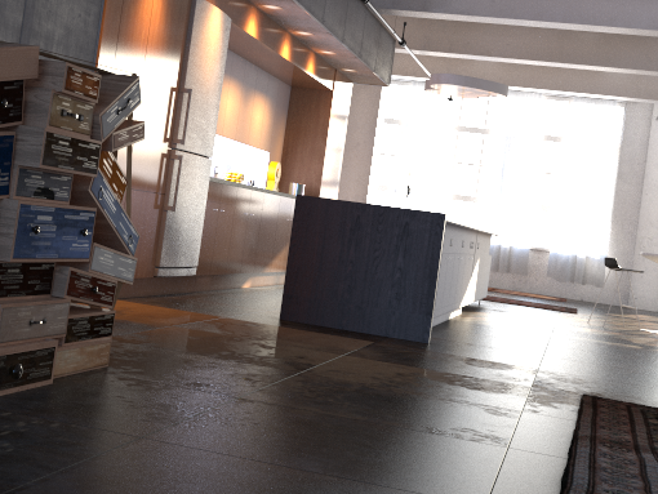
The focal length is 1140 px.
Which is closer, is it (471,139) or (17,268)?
(17,268)

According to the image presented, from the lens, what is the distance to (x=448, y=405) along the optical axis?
545 cm

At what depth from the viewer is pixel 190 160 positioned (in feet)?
30.5

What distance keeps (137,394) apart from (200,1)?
17.2 ft

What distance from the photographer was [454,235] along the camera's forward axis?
10.4 meters

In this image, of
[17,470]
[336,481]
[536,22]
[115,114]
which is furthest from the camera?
[536,22]

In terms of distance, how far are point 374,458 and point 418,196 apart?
18495 mm

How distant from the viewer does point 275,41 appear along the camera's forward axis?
11488 millimetres

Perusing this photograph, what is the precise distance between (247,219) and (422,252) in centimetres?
325

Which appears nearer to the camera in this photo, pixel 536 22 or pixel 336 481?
pixel 336 481

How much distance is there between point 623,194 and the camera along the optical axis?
70.7 ft

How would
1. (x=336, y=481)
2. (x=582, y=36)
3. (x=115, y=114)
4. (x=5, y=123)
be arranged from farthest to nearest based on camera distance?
(x=582, y=36), (x=115, y=114), (x=5, y=123), (x=336, y=481)

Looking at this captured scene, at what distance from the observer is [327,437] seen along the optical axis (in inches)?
165

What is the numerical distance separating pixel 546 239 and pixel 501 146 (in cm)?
195

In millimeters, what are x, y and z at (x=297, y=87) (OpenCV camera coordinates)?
(-401, -2022, 14361)

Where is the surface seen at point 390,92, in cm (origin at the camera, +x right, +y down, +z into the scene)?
(120, -306, 2259)

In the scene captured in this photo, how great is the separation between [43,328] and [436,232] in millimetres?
4528

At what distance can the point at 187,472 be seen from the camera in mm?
3316

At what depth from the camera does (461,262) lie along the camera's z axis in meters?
11.3

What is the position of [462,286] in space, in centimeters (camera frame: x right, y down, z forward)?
(134, 40, 1172)

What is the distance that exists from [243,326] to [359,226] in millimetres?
1370

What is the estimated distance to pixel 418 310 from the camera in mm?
8517

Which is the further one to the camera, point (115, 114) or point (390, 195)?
point (390, 195)
